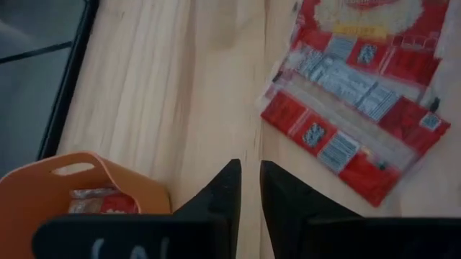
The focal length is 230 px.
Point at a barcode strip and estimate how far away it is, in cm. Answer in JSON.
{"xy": [338, 152], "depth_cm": 26.2}
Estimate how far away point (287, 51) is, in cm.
32.5
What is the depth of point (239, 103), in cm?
32.8
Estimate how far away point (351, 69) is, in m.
0.28
